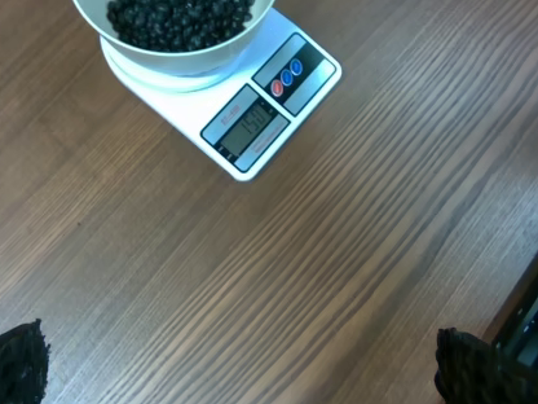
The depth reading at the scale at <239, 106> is 39 centimetres.
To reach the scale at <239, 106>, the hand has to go left.
